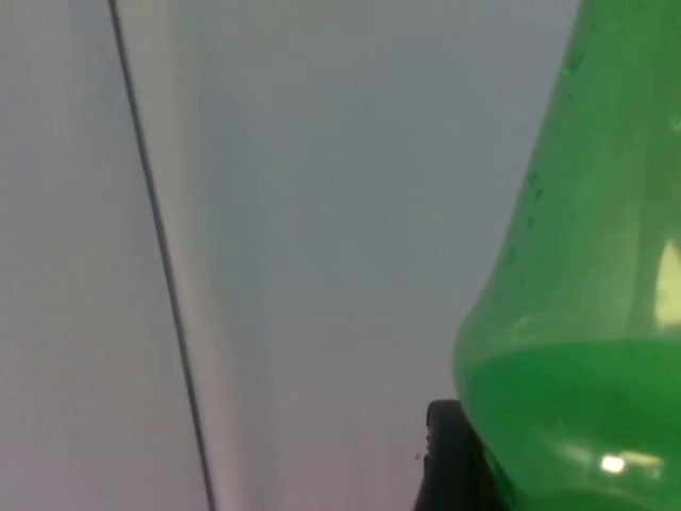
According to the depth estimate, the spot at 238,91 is 24.4 cm from the camera.
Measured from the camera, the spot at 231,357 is 26.1 cm away.
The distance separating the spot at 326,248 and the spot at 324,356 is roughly 4.8 cm.
